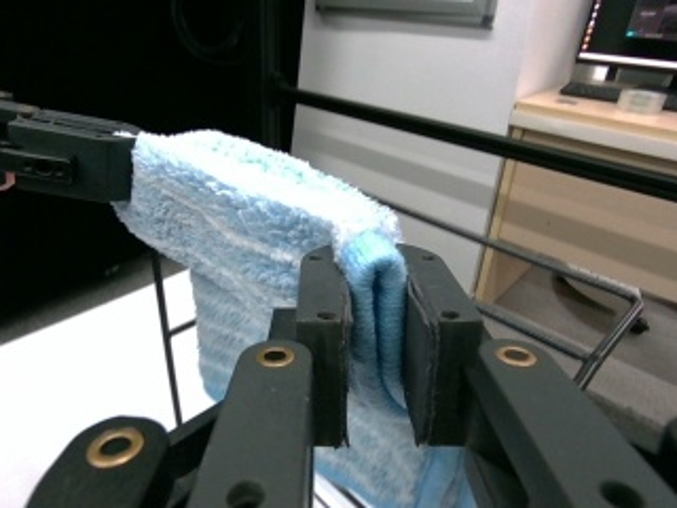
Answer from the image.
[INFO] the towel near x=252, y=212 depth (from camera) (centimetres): 12.1
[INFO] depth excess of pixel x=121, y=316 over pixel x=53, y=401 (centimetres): 11.9
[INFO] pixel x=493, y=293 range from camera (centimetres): 166.5
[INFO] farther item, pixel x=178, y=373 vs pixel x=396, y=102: pixel x=396, y=102
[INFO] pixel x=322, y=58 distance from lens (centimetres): 161.3
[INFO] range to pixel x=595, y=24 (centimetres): 144.1
